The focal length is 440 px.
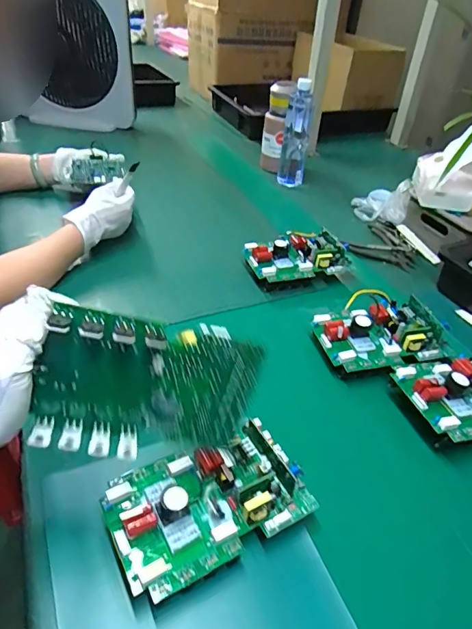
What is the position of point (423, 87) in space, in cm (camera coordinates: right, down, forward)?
(56.3, -68.0, 131.7)

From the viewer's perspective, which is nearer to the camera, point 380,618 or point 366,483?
point 380,618

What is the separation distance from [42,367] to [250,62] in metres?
1.642

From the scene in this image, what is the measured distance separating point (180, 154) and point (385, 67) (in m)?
0.738

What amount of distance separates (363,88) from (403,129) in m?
0.213

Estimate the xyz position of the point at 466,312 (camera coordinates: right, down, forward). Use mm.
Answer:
(375, -4, 715)

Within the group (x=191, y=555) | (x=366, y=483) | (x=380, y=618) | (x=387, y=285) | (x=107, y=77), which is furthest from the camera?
(x=107, y=77)

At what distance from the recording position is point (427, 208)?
83.0cm

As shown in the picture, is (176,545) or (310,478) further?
(310,478)

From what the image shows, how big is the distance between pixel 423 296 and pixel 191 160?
81.5 cm

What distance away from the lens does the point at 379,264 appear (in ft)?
2.776

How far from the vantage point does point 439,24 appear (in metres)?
1.199

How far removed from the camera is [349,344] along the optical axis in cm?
59.4

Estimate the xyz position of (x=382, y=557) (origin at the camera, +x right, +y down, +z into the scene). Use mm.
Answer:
(198, 330, 596)

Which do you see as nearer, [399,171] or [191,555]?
[191,555]

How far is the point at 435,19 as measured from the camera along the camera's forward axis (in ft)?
3.892

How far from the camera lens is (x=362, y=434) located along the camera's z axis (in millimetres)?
671

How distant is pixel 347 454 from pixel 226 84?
4.967ft

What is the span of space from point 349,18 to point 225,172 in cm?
94.4

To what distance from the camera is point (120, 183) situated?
75.6cm

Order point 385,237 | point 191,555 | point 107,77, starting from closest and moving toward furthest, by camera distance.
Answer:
point 191,555, point 385,237, point 107,77

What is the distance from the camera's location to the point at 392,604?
563mm

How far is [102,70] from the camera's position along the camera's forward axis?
130.9 cm
